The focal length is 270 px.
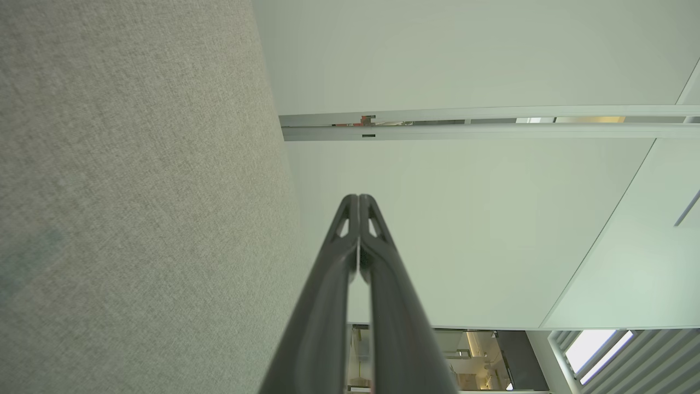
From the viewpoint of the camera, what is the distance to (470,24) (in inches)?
21.03

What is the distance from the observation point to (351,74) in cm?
58.8

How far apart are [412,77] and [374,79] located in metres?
0.083

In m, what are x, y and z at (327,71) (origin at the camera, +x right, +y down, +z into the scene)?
(-0.053, -0.257, 0.592)

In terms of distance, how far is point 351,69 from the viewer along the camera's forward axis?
22.98 inches

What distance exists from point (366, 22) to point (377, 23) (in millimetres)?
21

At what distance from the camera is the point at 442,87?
596 millimetres

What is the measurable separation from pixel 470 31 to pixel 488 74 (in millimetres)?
99

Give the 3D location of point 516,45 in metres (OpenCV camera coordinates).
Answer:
(0.345, -0.296, 0.545)

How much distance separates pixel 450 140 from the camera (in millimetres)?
649

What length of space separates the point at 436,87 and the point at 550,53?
243 millimetres

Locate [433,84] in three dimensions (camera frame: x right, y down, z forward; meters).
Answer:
(0.184, -0.229, 0.593)

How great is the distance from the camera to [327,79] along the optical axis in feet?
1.967

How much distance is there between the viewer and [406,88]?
0.599 meters

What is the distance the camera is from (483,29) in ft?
1.760

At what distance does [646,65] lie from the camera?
0.532m
